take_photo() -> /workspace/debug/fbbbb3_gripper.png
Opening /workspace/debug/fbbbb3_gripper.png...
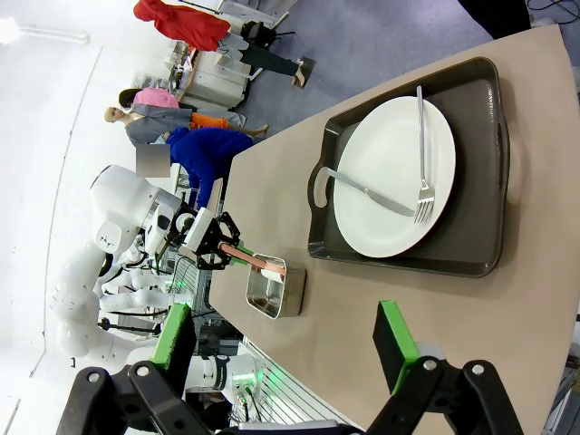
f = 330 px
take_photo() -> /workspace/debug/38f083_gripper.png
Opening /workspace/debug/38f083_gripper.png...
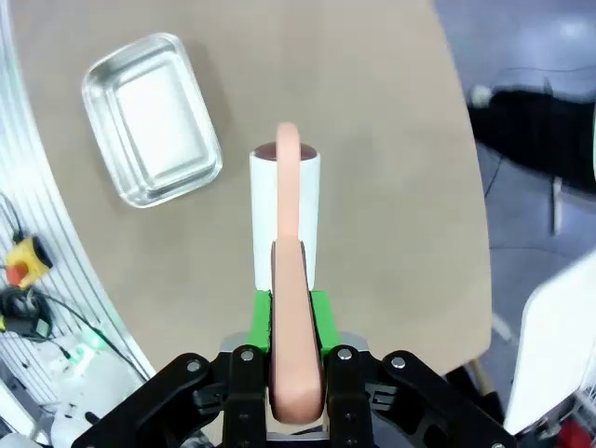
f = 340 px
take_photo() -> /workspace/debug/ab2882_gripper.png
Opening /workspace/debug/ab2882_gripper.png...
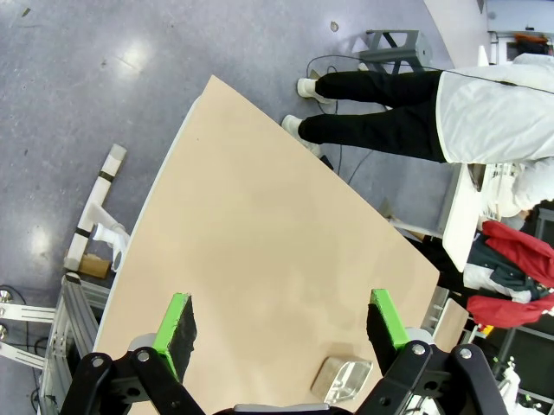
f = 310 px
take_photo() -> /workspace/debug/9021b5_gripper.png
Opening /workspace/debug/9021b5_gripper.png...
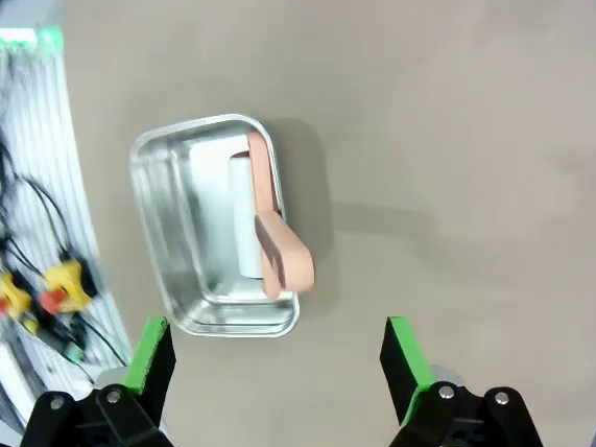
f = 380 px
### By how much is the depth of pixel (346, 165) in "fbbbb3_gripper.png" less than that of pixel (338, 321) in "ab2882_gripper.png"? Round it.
0.1 m

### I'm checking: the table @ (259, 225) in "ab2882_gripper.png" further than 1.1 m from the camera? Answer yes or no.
No

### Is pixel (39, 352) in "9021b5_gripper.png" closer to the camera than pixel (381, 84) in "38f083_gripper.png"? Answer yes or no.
No

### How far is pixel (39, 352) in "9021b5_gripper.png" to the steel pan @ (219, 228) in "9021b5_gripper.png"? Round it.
0.7 m

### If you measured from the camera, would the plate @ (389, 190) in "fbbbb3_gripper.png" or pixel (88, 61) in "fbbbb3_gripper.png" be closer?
The plate @ (389, 190) in "fbbbb3_gripper.png"

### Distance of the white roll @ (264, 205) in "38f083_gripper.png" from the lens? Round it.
0.2 m

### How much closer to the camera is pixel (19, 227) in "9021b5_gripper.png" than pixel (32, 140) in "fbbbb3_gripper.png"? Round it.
3.0 m

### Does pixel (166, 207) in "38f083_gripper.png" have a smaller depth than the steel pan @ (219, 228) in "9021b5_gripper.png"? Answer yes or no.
No

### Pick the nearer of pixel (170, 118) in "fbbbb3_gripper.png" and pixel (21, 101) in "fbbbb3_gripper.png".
Pixel (170, 118) in "fbbbb3_gripper.png"

